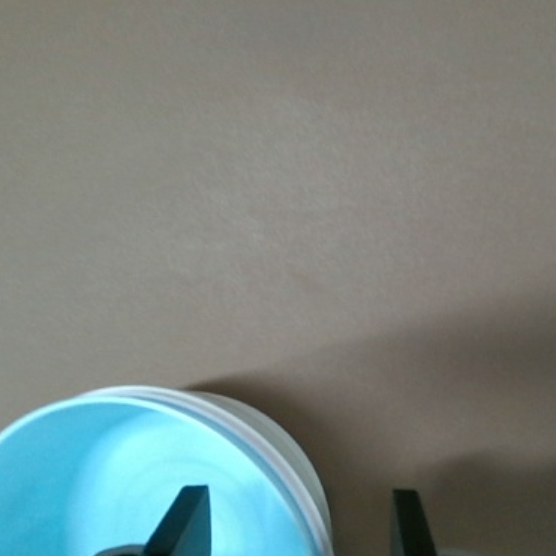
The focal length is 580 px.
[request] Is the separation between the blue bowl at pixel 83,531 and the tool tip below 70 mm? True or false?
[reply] False
